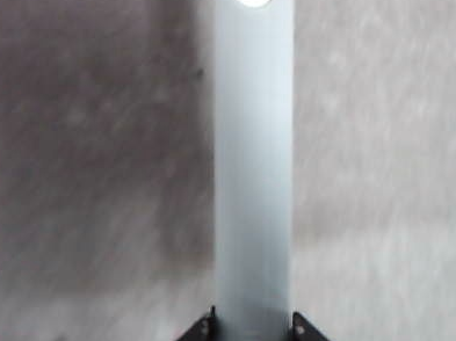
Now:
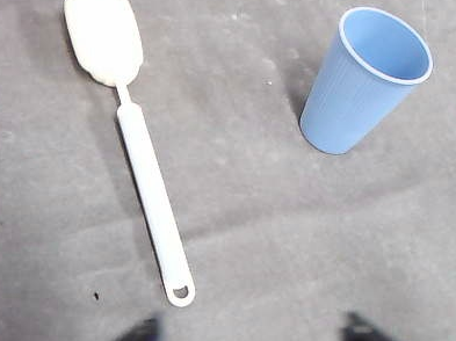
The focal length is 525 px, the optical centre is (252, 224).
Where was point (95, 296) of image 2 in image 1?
out of view
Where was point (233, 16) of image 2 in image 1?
out of view
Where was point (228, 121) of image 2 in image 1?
[359, 20]
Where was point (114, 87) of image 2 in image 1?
out of view
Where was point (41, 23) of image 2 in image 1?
out of view
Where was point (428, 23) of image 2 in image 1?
out of view
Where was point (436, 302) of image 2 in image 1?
out of view
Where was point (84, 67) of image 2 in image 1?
out of view
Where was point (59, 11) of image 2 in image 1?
out of view
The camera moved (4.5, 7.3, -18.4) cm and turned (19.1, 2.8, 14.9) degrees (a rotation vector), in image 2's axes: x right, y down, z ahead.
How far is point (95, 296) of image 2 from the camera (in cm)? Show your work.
Same point in image 1: out of view, so can't triangulate
Depth by eye ~ 34.3 cm
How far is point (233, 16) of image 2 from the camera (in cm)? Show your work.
Same point in image 1: out of view, so can't triangulate
Depth by eye ~ 54.1 cm
